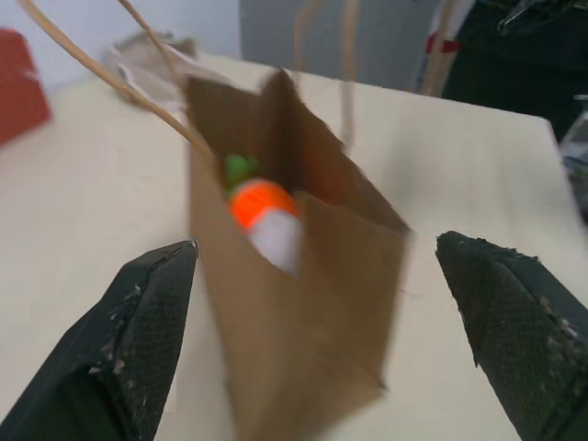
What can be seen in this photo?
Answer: An open brown paper bag with handles holding a green, orange and white item, two dark gripper fingers, a red object at the left edge and some blurry things in the background.
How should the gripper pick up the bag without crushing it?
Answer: Lift it gently by its handles
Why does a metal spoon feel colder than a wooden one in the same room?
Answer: Metal conducts heat away from your hand faster than wood does.
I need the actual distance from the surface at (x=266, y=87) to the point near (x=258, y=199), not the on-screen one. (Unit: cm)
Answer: 8.2 centimeters
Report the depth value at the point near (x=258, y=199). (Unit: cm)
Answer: 27.9 centimeters
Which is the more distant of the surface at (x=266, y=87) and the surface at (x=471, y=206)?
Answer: the surface at (x=471, y=206)
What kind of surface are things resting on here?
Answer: A pale, cream-coloured tabletop
